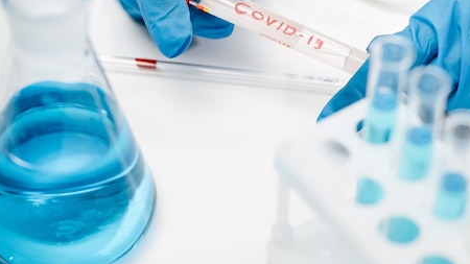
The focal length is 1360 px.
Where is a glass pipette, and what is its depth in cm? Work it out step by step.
Position in the image: (221, 73)
Edges: (98, 58), (341, 86)
Apparent span = √((341 − 98)² + (86 − 58)²) = 245 px
True span ≈ 13.4 cm
Distance = focal length × true span / apparent span = 1360 × 13.4 / 245 = 74.4 cm
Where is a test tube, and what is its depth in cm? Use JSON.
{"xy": [268, 23], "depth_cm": 75.7}
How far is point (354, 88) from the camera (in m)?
0.713
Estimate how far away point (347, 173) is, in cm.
59.4
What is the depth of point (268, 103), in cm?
74.2
